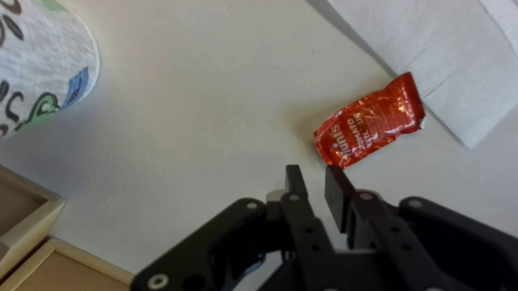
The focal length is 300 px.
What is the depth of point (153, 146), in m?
0.19
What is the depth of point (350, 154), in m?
0.19
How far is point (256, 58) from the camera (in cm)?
17.4
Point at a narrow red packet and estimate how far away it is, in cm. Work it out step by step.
Location: (383, 115)
Edges: (317, 150), (419, 97)
Span in the image = √((419 − 317)² + (150 − 97)²) = 115 px
Actual span ≈ 6.9 cm
Distance from the camera = focal length × actual span / span in the image = 300 × 6.9 / 115 = 18.0 cm
